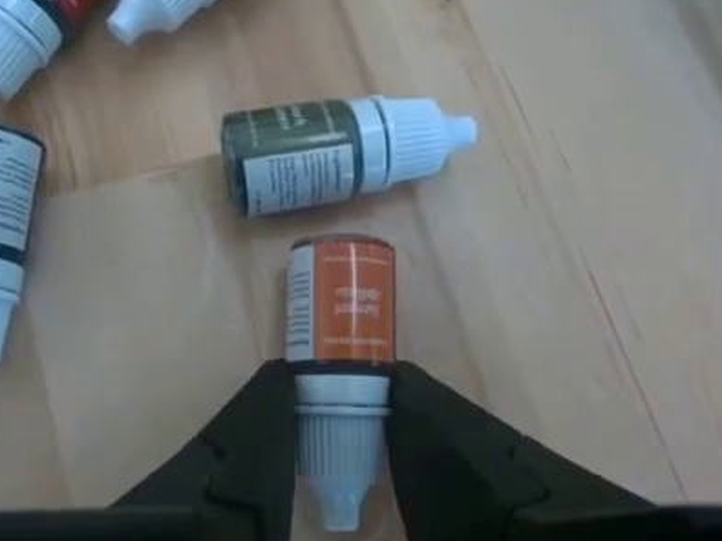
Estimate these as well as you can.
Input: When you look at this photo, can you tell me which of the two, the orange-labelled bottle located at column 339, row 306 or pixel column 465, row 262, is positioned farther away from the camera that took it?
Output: Pixel column 465, row 262.
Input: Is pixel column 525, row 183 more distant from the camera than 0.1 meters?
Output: Yes.
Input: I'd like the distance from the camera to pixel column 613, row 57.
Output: 0.142 meters.
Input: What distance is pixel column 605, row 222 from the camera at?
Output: 0.132 meters.
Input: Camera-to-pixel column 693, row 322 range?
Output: 0.130 meters.
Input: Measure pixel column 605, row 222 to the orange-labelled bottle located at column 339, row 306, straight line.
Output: 0.066 meters.
